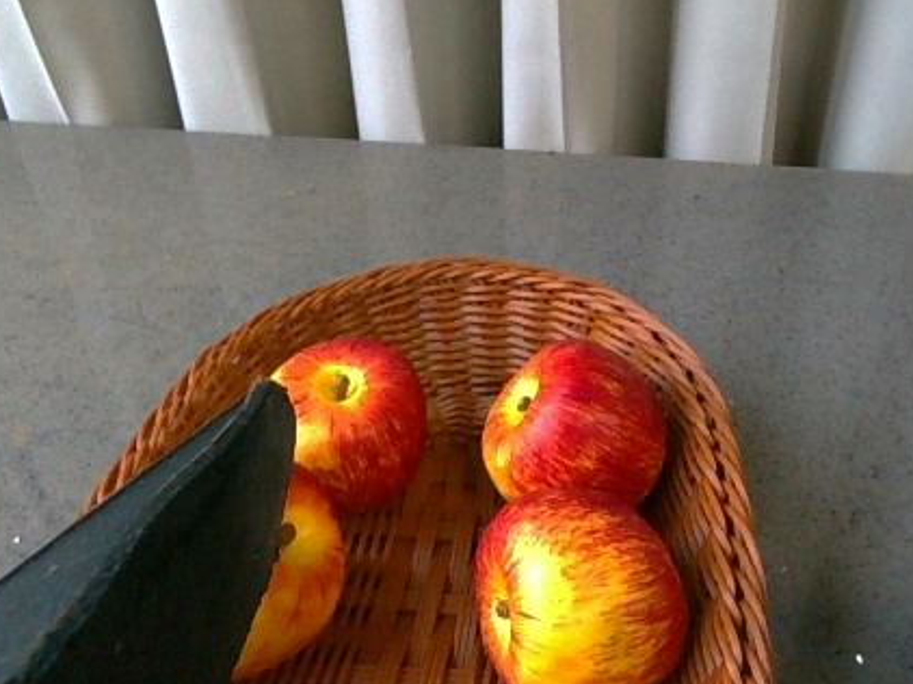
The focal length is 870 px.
Shift needed to aim at the apple located at x=580, y=587, excluding any forward motion? Answer in a sentence.
Correction is 0.1 centimetres to the left and 15.8 centimetres down.

State whether the wicker basket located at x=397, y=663 appears left or right of the gripper. Tell me briefly.
Easy: left.

What is the remaining forward travel for the fingers to reach the apple located at x=580, y=587? Tell me briefly.
Approx. 9.7 centimetres.

